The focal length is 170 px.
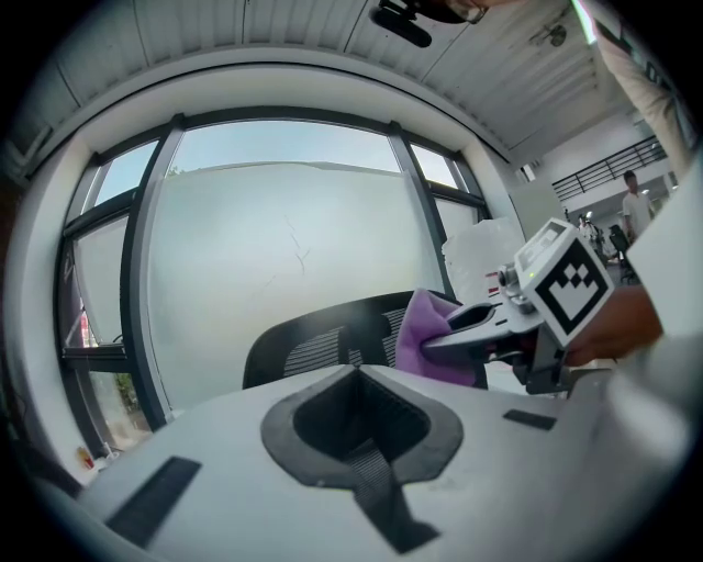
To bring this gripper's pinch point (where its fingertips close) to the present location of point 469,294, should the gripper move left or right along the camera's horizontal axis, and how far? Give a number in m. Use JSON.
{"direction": "right", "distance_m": 0.368}

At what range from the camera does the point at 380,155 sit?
3.559 feet

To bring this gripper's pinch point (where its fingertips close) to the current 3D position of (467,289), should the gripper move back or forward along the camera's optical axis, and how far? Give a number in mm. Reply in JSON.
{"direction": "forward", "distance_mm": 364}

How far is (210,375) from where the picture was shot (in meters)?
0.547

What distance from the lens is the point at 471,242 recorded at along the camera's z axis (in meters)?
0.444

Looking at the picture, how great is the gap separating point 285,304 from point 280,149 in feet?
3.095

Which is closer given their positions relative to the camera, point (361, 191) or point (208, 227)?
point (208, 227)

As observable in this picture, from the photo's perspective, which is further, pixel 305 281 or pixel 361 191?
pixel 361 191

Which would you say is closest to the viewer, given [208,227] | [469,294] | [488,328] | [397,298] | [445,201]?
[488,328]

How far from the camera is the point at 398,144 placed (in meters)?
1.075

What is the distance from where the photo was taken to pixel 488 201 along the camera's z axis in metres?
1.307

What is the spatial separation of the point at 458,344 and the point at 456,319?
0.050 meters

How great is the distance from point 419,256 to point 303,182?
814 mm

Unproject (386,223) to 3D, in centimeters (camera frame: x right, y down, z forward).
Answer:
(20.1, -34.5, 95.4)

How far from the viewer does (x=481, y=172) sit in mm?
1272

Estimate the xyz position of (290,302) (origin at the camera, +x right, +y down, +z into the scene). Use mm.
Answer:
(-279, 98, 716)

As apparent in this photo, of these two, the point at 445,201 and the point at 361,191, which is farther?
the point at 445,201

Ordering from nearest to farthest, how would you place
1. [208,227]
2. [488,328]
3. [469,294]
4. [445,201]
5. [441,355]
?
[488,328] → [441,355] → [469,294] → [208,227] → [445,201]

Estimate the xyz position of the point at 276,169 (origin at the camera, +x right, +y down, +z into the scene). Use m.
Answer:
(-0.425, -0.621, 0.775)

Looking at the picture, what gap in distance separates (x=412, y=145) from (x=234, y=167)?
58.15 inches

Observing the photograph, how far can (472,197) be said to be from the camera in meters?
1.278

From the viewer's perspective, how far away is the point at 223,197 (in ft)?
2.179

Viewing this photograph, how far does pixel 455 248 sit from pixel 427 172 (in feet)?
3.896

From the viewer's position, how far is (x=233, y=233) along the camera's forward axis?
0.667 meters

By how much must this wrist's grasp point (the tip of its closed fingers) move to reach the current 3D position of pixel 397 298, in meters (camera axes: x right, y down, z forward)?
(0.066, -0.025, 0.158)

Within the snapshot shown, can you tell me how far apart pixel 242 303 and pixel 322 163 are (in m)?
0.900

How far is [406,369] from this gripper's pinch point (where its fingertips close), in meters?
0.103
